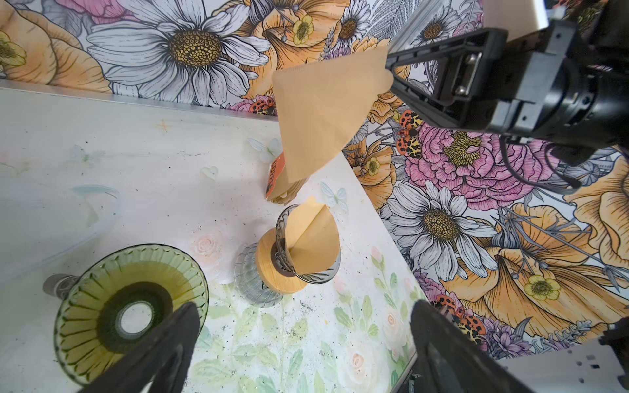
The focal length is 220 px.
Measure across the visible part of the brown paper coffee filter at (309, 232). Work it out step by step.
Physical span ≈ 8.9 cm
Edges: (299, 206), (324, 270)
Span in pixels = √((324 - 299)² + (270 - 206)²) = 69 px
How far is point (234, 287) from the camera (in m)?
0.391
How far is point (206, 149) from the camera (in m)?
0.511
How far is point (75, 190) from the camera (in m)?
0.337
